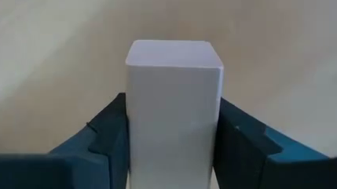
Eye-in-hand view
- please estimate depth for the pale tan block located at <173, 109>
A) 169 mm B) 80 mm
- B)
